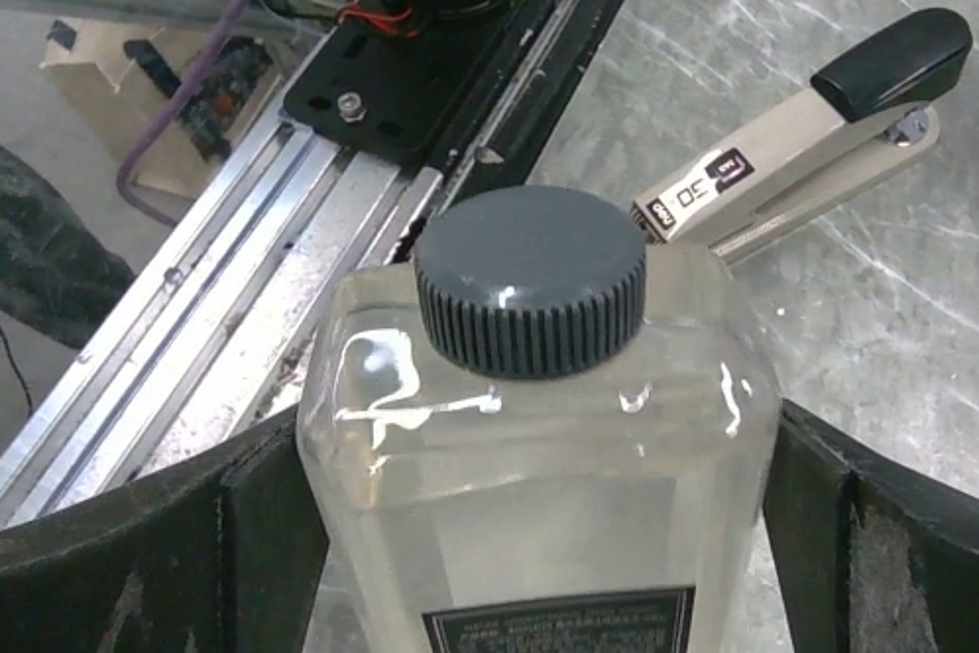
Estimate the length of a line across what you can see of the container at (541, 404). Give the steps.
Actual span ≈ 6.7 cm
Edge pixels: (302, 446), (750, 543)
Span in the image = √((750 - 302)² + (543 - 446)²) = 458 px
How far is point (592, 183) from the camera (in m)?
0.330
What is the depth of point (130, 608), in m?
0.080
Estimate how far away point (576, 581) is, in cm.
11.4
